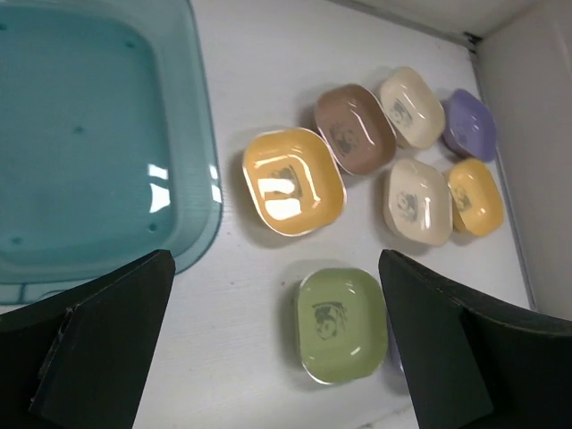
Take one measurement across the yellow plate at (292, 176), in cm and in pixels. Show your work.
Real span ≈ 14.4 cm
Edge pixels: (275, 131), (312, 230)
Span in the image = √((312 − 275)² + (230 − 131)²) = 106 px
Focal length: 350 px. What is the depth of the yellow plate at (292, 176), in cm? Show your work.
Depth = focal length × real span / span in the image = 350 × 14.4 / 106 = 47.5 cm
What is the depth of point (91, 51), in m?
0.413
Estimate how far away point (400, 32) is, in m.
0.707
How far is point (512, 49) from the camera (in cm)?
81.2
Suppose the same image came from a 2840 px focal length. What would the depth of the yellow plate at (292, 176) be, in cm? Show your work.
Depth = focal length × real span / span in the image = 2840 × 14.4 / 106 = 385.8 cm
